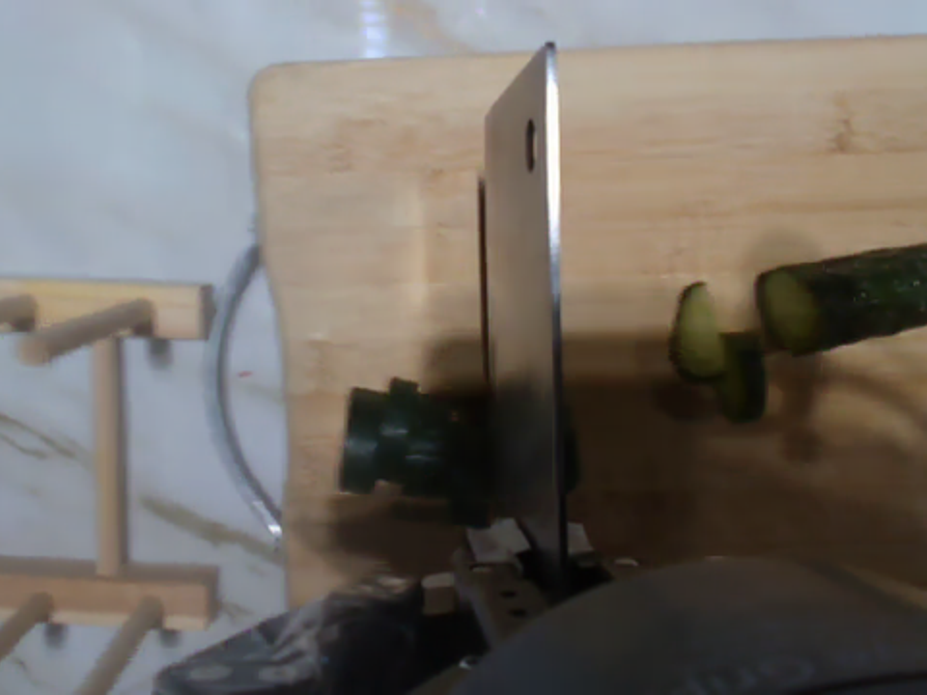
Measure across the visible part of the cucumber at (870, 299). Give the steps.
Real span ~ 2.7 cm
Endpoints: (863, 254), (877, 336)
Span in the image = sqrt((877 - 863)**2 + (336 - 254)**2) = 83 px
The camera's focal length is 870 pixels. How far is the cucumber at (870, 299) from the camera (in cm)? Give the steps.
Distance from the camera = focal length * real span / span in the image = 870 * 2.7 / 83 = 28.3 cm
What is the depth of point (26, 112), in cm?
33.0
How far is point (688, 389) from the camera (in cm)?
31.8
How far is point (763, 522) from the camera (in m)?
0.324
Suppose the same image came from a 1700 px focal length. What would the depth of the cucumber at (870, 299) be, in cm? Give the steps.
Distance from the camera = focal length * real span / span in the image = 1700 * 2.7 / 83 = 55.3 cm
